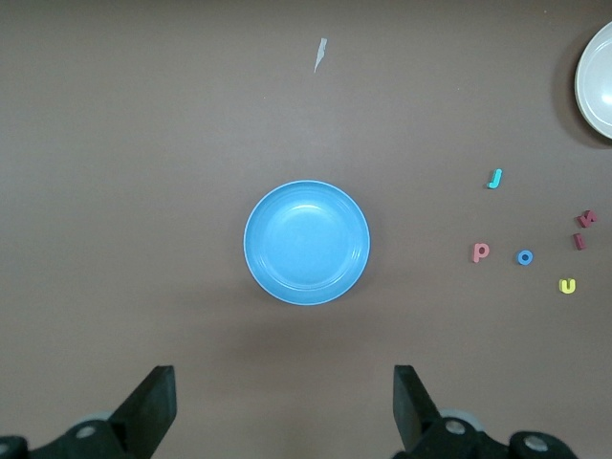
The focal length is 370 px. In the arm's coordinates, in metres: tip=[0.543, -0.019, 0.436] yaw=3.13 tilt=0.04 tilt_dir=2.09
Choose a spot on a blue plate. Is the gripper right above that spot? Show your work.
Blue plate: at (307, 234)
Spot straight below the gripper: (296, 238)
Offset right in the image ≈ 0.017 m
Offset up in the image ≈ 0.006 m
Image right, in the arm's axes = (cos(yaw), sin(yaw)) = (cos(3.13), sin(3.13)) = (-1.000, 0.012)
Image up, in the arm's axes = (-sin(yaw), cos(yaw)) = (-0.012, -1.000)
Move = offset right × image right + offset up × image up = 0.017 × (-1.000, 0.012) + 0.006 × (-0.012, -1.000) = (-0.017, -0.006) m
New position = tip + move = (0.543, -0.019) + (-0.017, -0.006) = (0.526, -0.025) m
Length of the move = √((-0.017)² + (-0.006)²) = 0.018 m
Lined up (within 0.02 m)? 0.018 < 0.02, so yes
